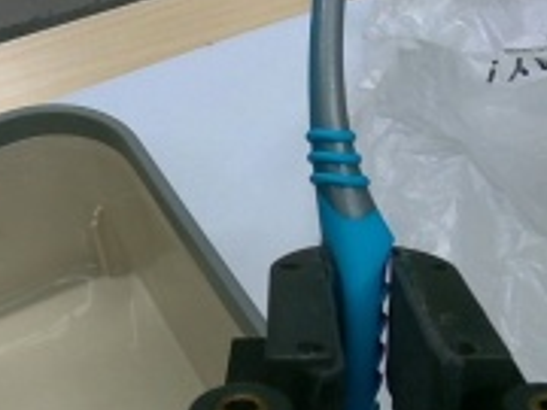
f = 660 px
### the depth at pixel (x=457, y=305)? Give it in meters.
The depth is 0.084 meters.

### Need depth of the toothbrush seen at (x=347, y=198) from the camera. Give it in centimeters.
Maybe 8.8 centimeters.

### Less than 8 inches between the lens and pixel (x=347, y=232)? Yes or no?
Yes.

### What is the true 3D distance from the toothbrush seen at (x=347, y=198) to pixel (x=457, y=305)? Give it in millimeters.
Around 20 millimeters.

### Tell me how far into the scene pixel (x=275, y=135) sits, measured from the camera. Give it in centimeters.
Estimated at 37.2 centimeters.

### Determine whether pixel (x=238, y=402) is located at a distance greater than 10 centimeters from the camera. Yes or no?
No.

